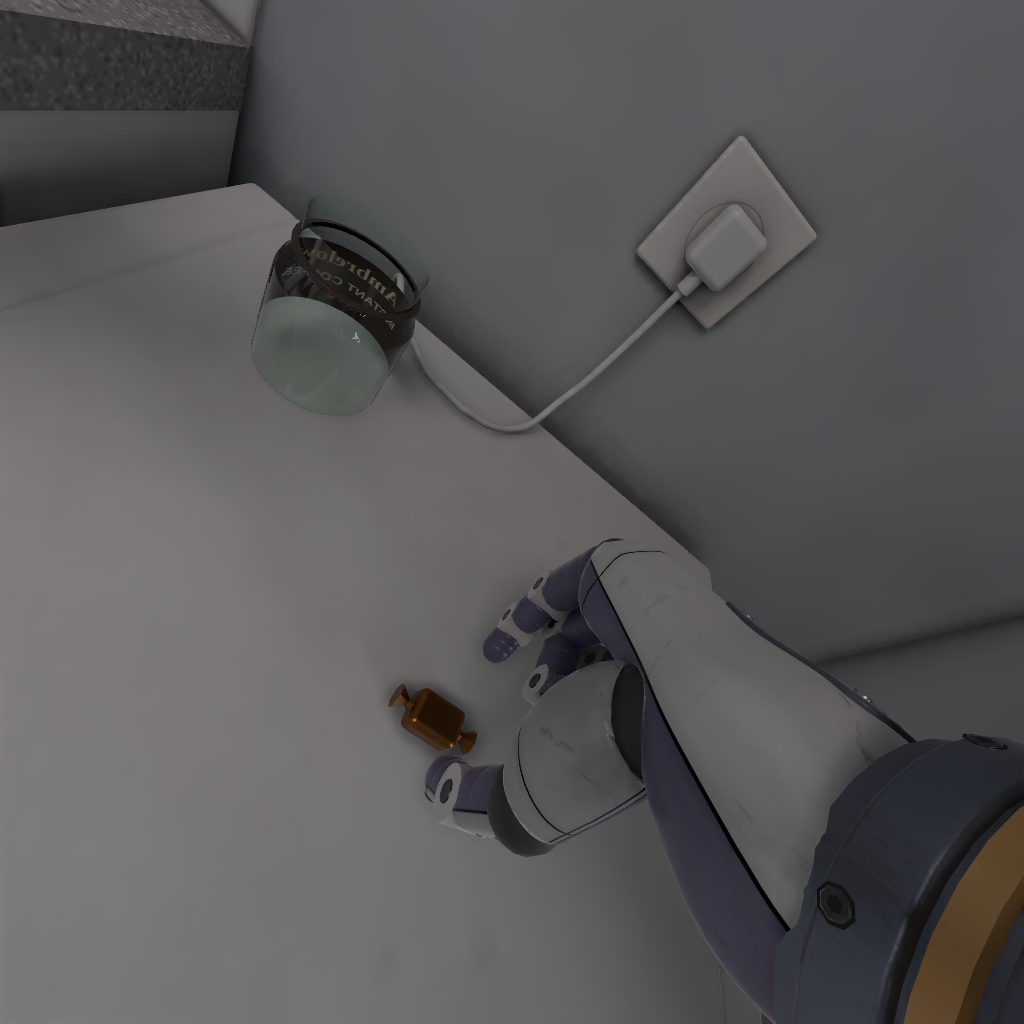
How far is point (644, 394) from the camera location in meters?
0.40

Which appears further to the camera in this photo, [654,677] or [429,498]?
[429,498]

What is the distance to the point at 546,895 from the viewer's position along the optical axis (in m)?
0.20

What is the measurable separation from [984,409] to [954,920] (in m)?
0.46

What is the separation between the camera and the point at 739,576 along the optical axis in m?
0.52

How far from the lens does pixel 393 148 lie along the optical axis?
0.32 meters

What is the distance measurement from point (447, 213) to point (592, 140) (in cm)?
11.7

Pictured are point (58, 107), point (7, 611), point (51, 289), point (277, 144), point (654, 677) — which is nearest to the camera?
point (654, 677)

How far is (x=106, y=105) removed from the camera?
242 millimetres

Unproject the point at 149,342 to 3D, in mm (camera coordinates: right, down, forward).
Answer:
(-182, -85, 215)

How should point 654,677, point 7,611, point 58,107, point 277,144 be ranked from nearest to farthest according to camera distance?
point 654,677
point 7,611
point 58,107
point 277,144

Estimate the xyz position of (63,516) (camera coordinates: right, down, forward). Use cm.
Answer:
(-17.0, 0.2, 16.2)

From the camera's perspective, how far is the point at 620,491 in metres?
0.48

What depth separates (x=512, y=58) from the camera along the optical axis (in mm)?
270

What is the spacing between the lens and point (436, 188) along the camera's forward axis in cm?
32.7

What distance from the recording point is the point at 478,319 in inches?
15.21

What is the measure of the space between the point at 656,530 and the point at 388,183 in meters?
0.39

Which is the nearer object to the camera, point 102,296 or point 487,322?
point 102,296

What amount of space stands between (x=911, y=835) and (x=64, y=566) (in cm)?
23.4

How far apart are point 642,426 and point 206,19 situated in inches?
16.81

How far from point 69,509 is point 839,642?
73.0 centimetres

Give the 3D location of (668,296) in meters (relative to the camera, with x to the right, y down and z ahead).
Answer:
(0.123, -0.170, 0.338)

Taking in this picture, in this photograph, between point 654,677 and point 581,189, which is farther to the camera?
point 581,189
